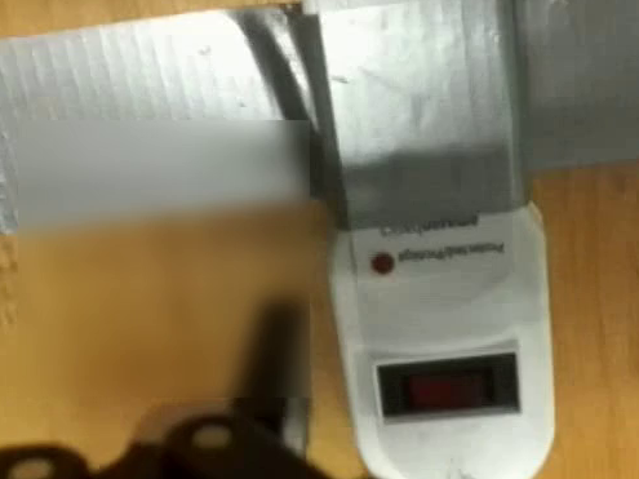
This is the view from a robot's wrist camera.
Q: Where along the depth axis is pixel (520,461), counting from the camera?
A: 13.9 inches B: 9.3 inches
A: B
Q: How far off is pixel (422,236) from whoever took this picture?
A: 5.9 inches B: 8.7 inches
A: B
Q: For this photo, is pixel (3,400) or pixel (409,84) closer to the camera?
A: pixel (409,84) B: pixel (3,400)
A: A
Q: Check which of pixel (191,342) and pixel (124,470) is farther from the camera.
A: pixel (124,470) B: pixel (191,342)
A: B
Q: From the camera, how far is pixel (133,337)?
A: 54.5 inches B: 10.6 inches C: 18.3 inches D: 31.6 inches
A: B
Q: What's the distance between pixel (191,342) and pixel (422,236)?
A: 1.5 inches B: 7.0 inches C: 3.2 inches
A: C
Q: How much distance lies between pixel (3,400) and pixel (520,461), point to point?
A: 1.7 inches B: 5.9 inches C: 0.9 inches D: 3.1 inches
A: B
